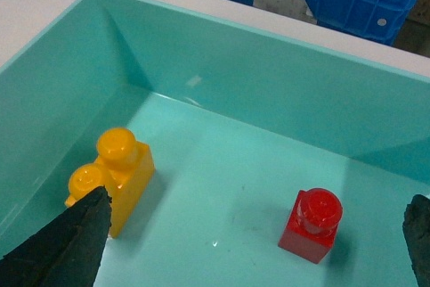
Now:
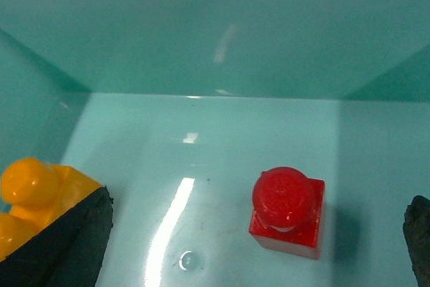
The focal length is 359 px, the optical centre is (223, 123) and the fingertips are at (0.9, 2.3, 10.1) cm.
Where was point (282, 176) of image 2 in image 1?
[325, 193]
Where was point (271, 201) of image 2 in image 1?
[316, 208]
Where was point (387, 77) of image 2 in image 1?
[386, 151]
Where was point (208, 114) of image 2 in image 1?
[247, 138]
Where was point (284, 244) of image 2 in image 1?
[305, 244]
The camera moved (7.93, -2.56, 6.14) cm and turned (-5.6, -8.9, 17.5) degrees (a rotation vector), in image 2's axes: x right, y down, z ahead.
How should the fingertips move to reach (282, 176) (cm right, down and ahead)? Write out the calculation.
Match in image 1: (325, 193)
Lens distortion: small
With the camera's turn undone = (325, 193) rotated by (5.6, 8.9, -17.5) degrees = (399, 117)
Disparity in x = 399 - 282 = 117 px
Pixels from centre = 399 - 223 = 176 px
Depth = (focal length × move right - pixels from centre × move ahead) / disparity = (359 × 7.93 - 176 × 6.14) / 117 = (2846.87 - 1080.64) / 117 = 1766.23 / 117 = 15.1 cm
Right of the camera = (x - centre x) × depth / focal length = (282 - 223) × 15.1 / 359 = 2.5 cm
Down from the camera = (y - centre y) × depth / focal length = (176 - 123) × 15.1 / 359 = 2.2 cm
From the fingertips = (right, down, depth) - fingertips = (2.5, 2.2, 15.1) - (0.9, 2.3, 10.1) = (1.6, -0.1, 5.0) cm
If I closed now, would that point be between the fingertips? no
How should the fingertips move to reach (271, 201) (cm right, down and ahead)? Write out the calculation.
Match in image 1: (316, 208)
Lens distortion: small
With the camera's turn undone = (316, 208) rotated by (5.6, 8.9, -17.5) degrees = (393, 134)
Disparity in x = 393 - 271 = 122 px
Pixels from centre = 393 - 223 = 170 px
Depth = (focal length × move right - pixels from centre × move ahead) / disparity = (359 × 7.93 - 170 × 6.14) / 122 = (2846.87 - 1043.8) / 122 = 1803.07 / 122 = 14.8 cm
Right of the camera = (x - centre x) × depth / focal length = (271 - 223) × 14.8 / 359 = 2.0 cm
Down from the camera = (y - centre y) × depth / focal length = (201 - 123) × 14.8 / 359 = 3.2 cm
From the fingertips = (right, down, depth) - fingertips = (2.0, 3.2, 14.8) - (0.9, 2.3, 10.1) = (1.1, 0.9, 4.7) cm
If I closed now, would that point be between the fingertips? no
